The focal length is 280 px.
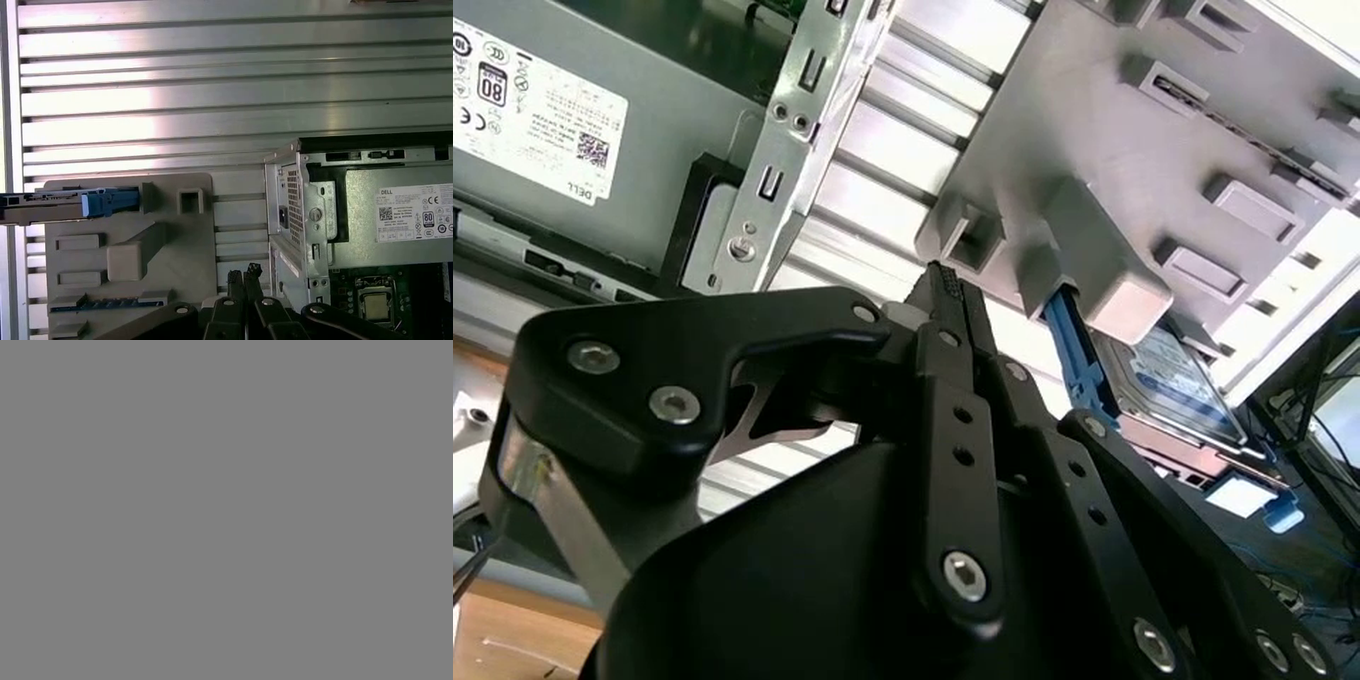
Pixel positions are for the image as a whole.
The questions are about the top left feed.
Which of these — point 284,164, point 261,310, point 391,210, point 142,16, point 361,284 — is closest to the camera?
point 261,310

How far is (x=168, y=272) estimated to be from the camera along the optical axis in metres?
0.36

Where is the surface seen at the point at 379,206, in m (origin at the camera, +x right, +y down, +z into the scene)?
(0.119, 0.027, 0.216)

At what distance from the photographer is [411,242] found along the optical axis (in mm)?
216

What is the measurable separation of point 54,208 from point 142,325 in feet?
0.53

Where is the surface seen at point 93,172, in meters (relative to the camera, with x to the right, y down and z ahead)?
(-0.177, -0.001, 0.370)

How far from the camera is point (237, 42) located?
37.7 centimetres

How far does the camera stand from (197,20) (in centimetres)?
37.6

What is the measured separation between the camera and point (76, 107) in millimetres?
371

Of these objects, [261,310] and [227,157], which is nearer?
[261,310]

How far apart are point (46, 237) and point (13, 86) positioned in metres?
0.20

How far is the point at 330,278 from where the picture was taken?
0.35 m

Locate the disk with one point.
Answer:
(43, 209)

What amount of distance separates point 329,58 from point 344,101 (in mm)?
62

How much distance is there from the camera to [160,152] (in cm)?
37.2

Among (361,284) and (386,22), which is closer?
(361,284)

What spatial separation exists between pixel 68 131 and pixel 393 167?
1.235 feet

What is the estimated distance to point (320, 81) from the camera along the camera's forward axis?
0.38m
